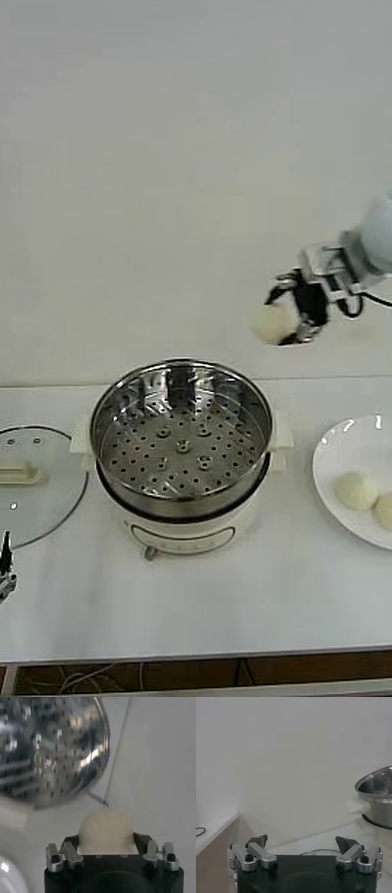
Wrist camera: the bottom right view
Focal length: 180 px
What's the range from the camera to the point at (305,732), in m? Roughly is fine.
0.67 m
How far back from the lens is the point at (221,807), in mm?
775 mm
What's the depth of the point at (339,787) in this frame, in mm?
700 mm
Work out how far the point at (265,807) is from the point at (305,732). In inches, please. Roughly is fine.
14 in
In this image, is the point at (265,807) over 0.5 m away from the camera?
yes
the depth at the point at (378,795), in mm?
324 mm
